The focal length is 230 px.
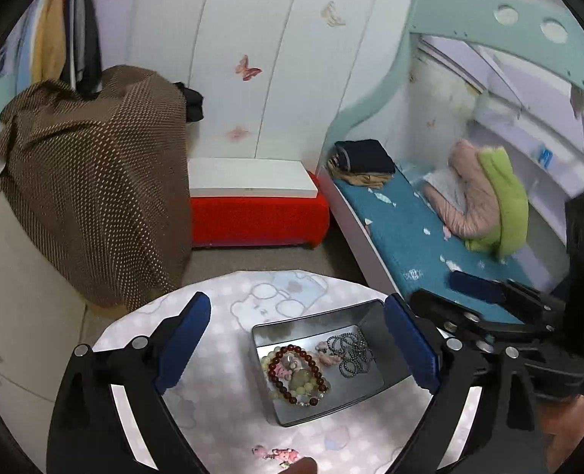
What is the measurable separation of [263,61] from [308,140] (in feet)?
1.708

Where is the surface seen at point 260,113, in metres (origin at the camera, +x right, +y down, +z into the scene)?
(-0.165, -0.628, 1.064)

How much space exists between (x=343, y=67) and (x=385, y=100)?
0.318 m

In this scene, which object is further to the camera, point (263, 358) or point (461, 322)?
point (263, 358)

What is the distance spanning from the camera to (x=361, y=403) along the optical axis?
0.678ft

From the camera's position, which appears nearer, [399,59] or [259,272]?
[259,272]

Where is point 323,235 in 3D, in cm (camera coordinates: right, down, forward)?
(17.6, -0.7, 129.2)

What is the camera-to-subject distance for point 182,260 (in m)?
0.839

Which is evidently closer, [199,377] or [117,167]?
[199,377]

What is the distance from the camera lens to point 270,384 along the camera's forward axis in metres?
0.203

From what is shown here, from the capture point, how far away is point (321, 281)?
327 millimetres

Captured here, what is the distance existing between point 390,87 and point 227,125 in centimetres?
92.6

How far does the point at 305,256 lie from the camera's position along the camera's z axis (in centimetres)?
131.6

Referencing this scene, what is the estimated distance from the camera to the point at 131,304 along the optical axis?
0.566m

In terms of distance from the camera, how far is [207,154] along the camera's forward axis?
1.150 metres

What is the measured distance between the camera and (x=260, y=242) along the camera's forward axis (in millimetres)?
1213

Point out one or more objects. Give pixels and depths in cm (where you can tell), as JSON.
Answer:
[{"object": "pink trinket", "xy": [278, 453]}, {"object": "pale bead bracelet", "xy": [265, 360]}, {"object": "pink cartoon cloth", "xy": [220, 328], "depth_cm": 24.8}, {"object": "pink charm", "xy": [329, 357], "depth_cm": 23.9}, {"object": "dark red bead bracelet", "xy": [297, 373]}, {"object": "grey metal tin", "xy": [369, 317], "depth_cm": 25.8}]

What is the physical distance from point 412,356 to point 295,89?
1220 mm
